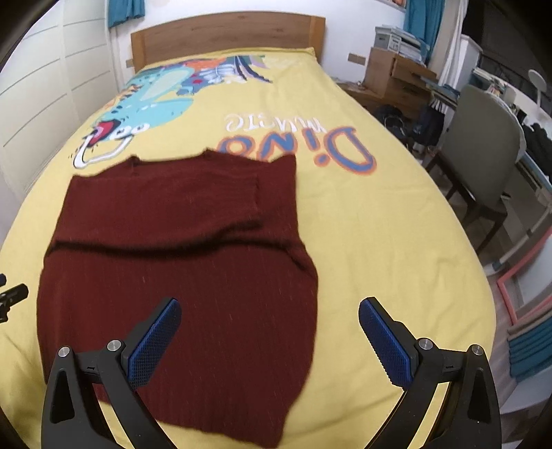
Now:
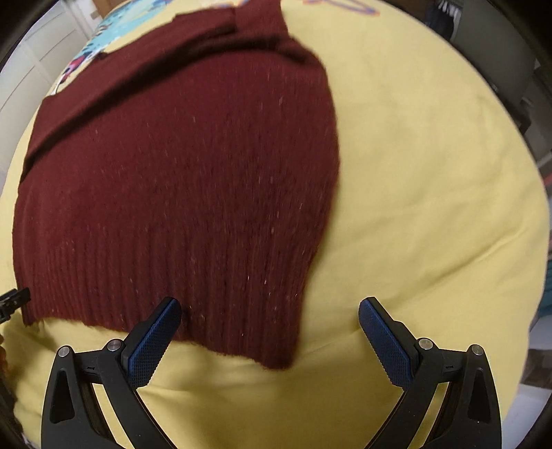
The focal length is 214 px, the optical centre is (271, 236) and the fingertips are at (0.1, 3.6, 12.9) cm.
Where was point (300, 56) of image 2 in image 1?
[304, 266]
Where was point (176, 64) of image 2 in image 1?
[209, 241]
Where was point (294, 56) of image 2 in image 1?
[299, 264]
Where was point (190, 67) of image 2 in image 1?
[219, 250]
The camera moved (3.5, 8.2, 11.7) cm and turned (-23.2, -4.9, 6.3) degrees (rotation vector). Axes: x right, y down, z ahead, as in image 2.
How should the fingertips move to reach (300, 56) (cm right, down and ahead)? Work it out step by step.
In image 1: (304, 266)
Lens distortion: too large to triangulate
Estimated depth: about 13.9 cm
Right of the camera: about 2.6 cm
Down from the camera: about -16.1 cm
From the fingertips = (right, down, depth) - fingertips = (2.6, -16.1, 13.9) - (0.1, 3.6, 12.9) = (2.5, -19.7, 1.0) cm
Would closing now pinch that exact spot? no
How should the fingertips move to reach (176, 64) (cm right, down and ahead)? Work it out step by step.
In image 1: (209, 241)
Lens distortion: too large to triangulate
Estimated depth: about 14.9 cm
Right of the camera: about -9.8 cm
Down from the camera: about -17.7 cm
From the fingertips = (right, down, depth) - fingertips = (-9.8, -17.7, 14.9) - (0.1, 3.6, 12.9) = (-9.9, -21.3, 2.0) cm
Would closing now pinch that exact spot? no
